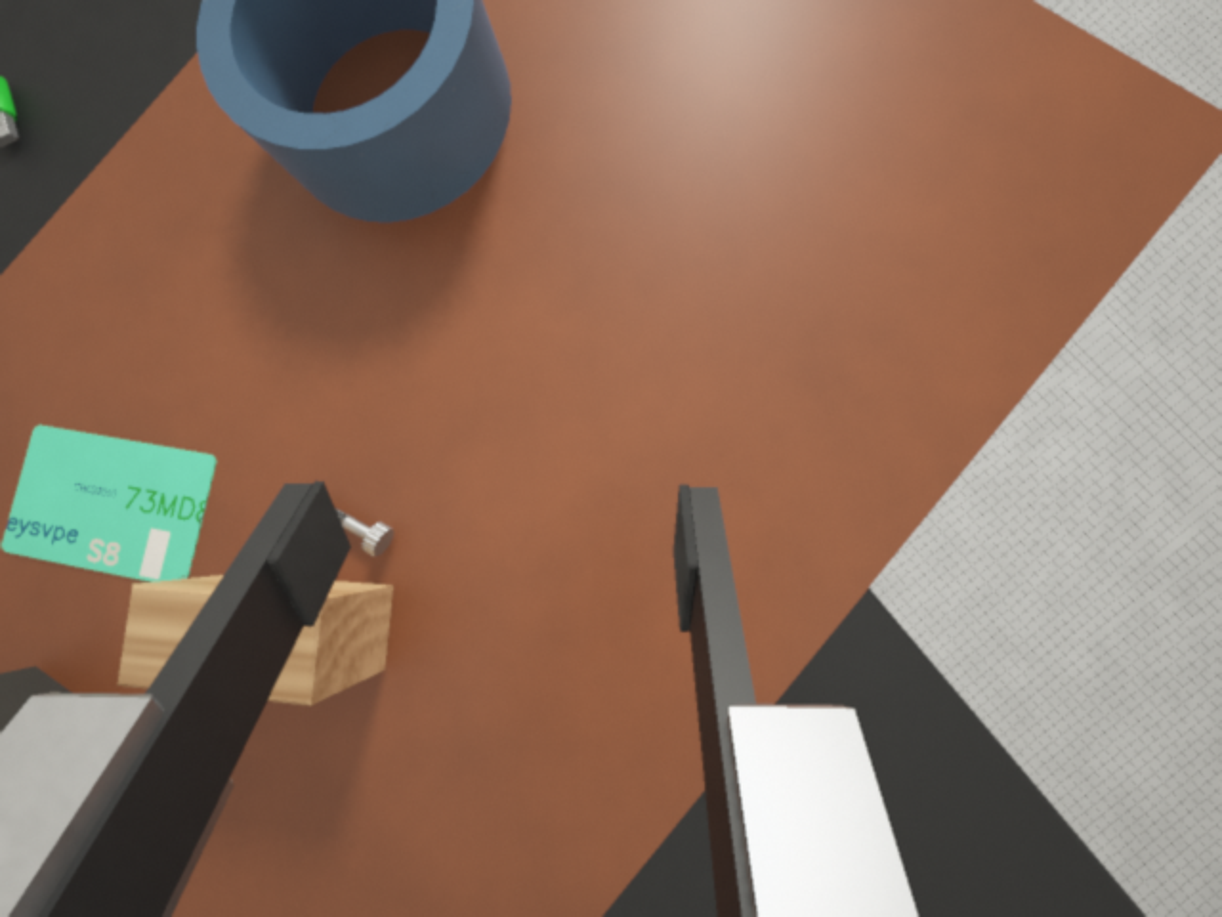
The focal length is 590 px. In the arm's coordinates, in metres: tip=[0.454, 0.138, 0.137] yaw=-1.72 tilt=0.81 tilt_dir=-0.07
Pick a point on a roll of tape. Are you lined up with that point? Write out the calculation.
Roll of tape: pixel (382, 138)
Spot straight below the gripper: (585, 523)
Gap right in the picture: about -0.065 m
Gap up in the picture: about 0.128 m
Picture right, in the arm's axes = (cos(yaw), sin(yaw)) = (cos(-1.72), sin(-1.72)) = (-0.149, -0.989)
Picture up, in the arm's axes = (-sin(yaw), cos(yaw)) = (0.989, -0.149)
Move = gap right * picture right + gap up * picture up = -0.065 * (-0.149, -0.989) + 0.128 * (0.989, -0.149) = (0.136, 0.045) m
Target = tip + move = (0.454, 0.138) + (0.136, 0.045) = (0.590, 0.183) m
Length of the move = sqrt(0.136^2 + 0.045^2) = 0.143 m
Lined up (within 0.02 m)? 0.143 >= 0.02, so no
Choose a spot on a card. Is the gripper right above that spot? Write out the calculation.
Card: pixel (109, 505)
Spot straight below the gripper: (585, 523)
Gap right in the picture: about -0.198 m
Gap up in the picture: about 0.006 m
Picture right, in the arm's axes = (cos(yaw), sin(yaw)) = (cos(-1.72), sin(-1.72)) = (-0.149, -0.989)
Picture up, in the arm's axes = (-sin(yaw), cos(yaw)) = (0.989, -0.149)
Move = gap right * picture right + gap up * picture up = -0.198 * (-0.149, -0.989) + 0.006 * (0.989, -0.149) = (0.035, 0.195) m
Target = tip + move = (0.454, 0.138) + (0.035, 0.195) = (0.489, 0.333) m
Length of the move = sqrt(0.035^2 + 0.195^2) = 0.198 m
Lined up (within 0.02 m)? 0.198 >= 0.02, so no
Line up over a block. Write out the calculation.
Block: pixel (314, 661)
Spot straight below the gripper: (585, 523)
Gap right in the picture: about -0.075 m
Gap up in the picture: about -0.044 m
Picture right, in the arm's axes = (cos(yaw), sin(yaw)) = (cos(-1.72), sin(-1.72)) = (-0.149, -0.989)
Picture up, in the arm's axes = (-sin(yaw), cos(yaw)) = (0.989, -0.149)
Move = gap right * picture right + gap up * picture up = -0.075 * (-0.149, -0.989) + (-0.044) * (0.989, -0.149) = (-0.032, 0.081) m
Target = tip + move = (0.454, 0.138) + (-0.032, 0.081) = (0.422, 0.219) m
Length of the move = sqrt((-0.032)^2 + 0.081^2) = 0.087 m
Lined up to begin with (within 0.02 m)? 0.087 >= 0.02, so no
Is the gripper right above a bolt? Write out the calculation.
Bolt: pixel (373, 537)
Spot straight below the gripper: (585, 523)
Gap right in the picture: about -0.078 m
Gap up in the picture: about -0.007 m
Picture right, in the arm's axes = (cos(yaw), sin(yaw)) = (cos(-1.72), sin(-1.72)) = (-0.149, -0.989)
Picture up, in the arm's axes = (-sin(yaw), cos(yaw)) = (0.989, -0.149)
Move = gap right * picture right + gap up * picture up = -0.078 * (-0.149, -0.989) + (-0.007) * (0.989, -0.149) = (0.005, 0.078) m
Target = tip + move = (0.454, 0.138) + (0.005, 0.078) = (0.459, 0.216) m
Length of the move = sqrt(0.005^2 + 0.078^2) = 0.078 m
Lined up (within 0.02 m)? 0.078 >= 0.02, so no
